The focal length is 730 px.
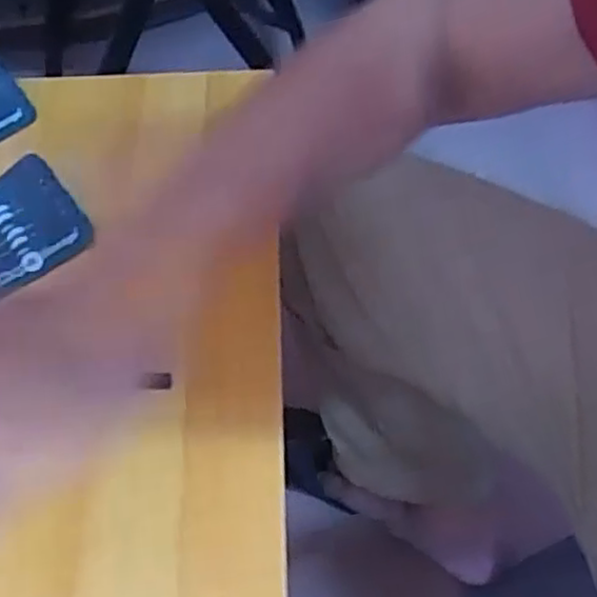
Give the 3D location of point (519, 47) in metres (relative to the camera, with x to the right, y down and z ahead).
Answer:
(0.101, -0.117, 0.347)

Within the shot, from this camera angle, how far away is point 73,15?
1390 millimetres

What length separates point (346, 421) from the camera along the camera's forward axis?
71.9cm

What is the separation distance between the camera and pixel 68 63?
141.8cm

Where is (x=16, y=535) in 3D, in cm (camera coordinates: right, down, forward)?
(-13.9, 11.5, 34.5)

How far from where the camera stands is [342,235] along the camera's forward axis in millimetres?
498

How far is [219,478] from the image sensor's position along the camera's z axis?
368 millimetres

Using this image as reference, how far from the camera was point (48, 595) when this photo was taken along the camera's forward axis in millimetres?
332

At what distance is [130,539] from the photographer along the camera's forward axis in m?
0.351

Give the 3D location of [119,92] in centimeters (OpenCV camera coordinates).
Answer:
(-13.5, -15.4, 52.4)

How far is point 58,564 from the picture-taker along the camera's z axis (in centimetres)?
34.0

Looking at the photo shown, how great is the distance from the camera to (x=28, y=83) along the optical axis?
0.513m

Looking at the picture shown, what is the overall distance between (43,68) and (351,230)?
3.727ft
